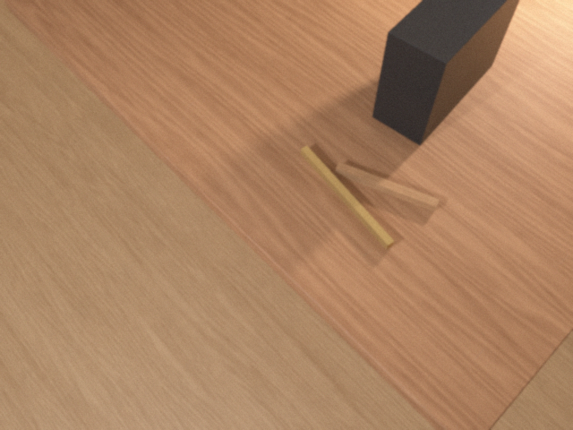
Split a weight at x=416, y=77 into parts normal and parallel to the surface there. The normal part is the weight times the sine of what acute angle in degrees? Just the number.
0
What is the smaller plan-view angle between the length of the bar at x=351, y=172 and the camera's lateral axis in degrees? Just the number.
26
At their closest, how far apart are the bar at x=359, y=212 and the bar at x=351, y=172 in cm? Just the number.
0.9
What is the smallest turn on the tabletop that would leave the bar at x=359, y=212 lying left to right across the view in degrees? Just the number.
55
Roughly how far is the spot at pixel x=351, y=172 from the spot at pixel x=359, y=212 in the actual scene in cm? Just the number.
6.6
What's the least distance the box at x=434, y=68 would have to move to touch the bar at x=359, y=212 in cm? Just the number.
11.7
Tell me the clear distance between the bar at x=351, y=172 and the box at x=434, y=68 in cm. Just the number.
8.4
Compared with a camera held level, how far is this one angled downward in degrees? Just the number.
60
